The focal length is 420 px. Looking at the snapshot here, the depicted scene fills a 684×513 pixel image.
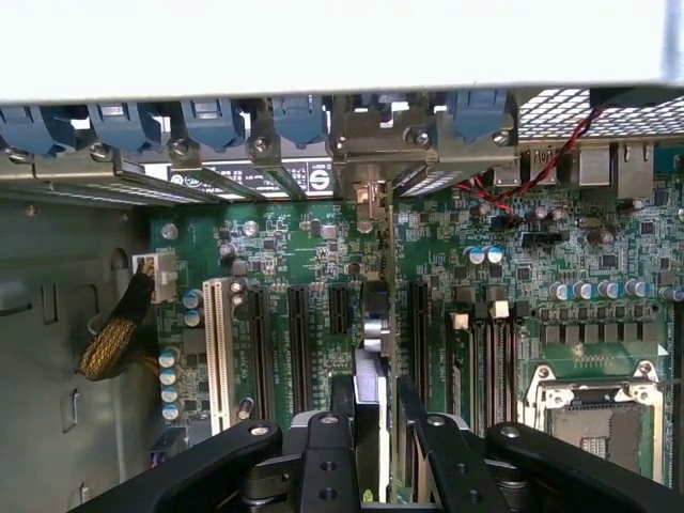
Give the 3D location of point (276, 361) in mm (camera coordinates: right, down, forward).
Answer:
(-34, 52, 220)

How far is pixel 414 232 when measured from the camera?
0.218m

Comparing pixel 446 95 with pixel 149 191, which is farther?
pixel 149 191

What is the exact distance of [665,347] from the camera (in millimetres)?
224

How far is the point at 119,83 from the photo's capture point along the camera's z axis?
6.4cm

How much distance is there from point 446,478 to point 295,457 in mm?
36

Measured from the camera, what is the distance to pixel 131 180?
122mm

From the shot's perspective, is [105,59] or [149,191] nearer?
[105,59]

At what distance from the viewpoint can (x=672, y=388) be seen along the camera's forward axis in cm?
22.5

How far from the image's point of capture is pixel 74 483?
0.523ft

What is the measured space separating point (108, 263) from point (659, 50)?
0.666 feet

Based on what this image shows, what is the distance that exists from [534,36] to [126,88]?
63 millimetres

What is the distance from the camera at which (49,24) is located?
6.2cm

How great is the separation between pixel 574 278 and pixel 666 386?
7.9 cm

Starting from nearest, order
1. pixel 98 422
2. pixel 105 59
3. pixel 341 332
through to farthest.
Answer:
pixel 105 59, pixel 98 422, pixel 341 332

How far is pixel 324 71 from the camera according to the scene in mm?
64

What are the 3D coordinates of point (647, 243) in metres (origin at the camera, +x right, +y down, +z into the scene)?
(0.162, -0.010, 0.220)
